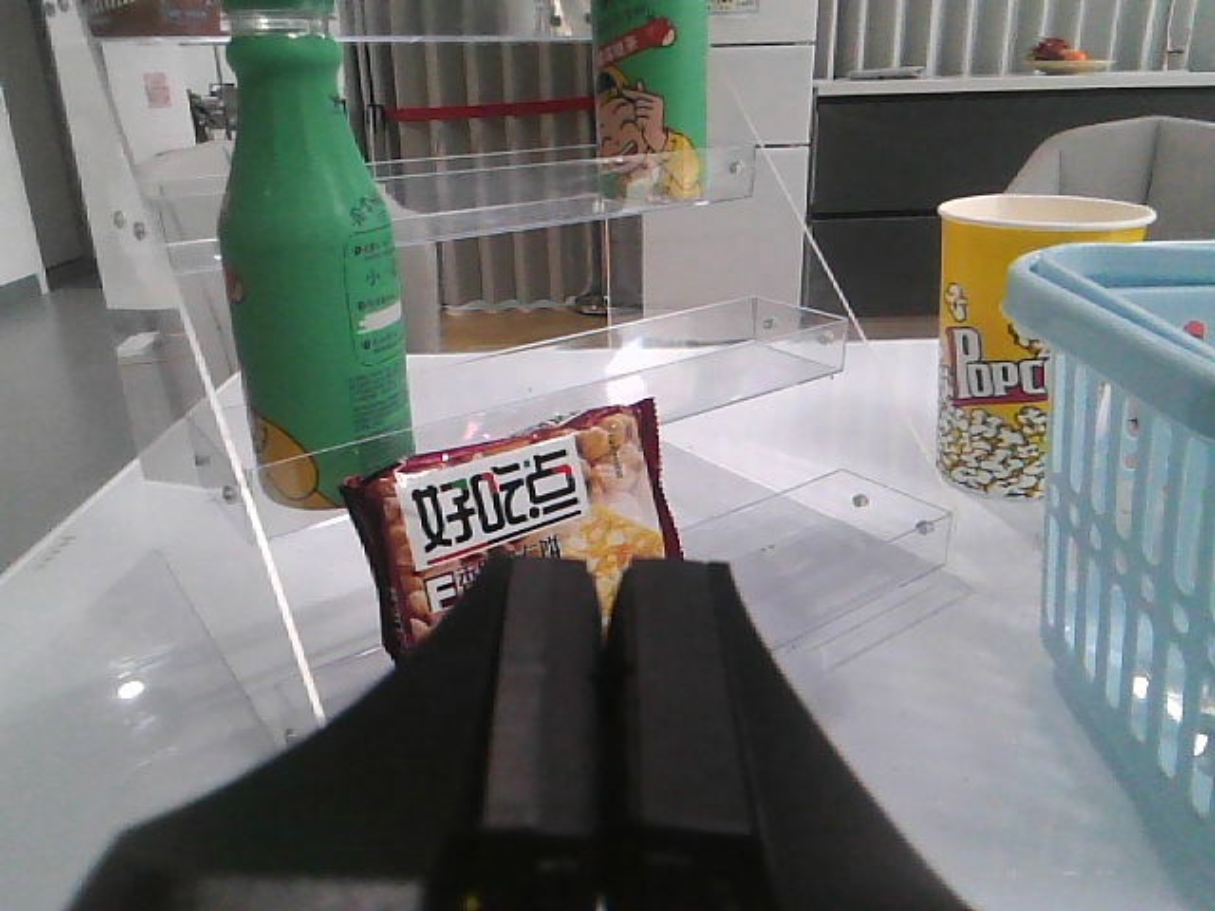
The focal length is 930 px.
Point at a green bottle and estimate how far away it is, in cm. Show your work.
Position in the image: (314, 287)
Edge pixels: (220, 261), (393, 237)
Apparent size = sqrt((393 - 220)^2 + (261 - 237)^2) = 175 px
Actual size ≈ 6.5 cm
Depth = focal length * actual size / apparent size = 930 * 6.5 / 175 = 34.5 cm
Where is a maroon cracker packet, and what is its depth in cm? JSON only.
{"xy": [524, 534], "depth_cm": 37.2}
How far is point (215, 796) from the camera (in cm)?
6.4
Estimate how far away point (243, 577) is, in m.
0.533
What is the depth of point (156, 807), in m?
0.365
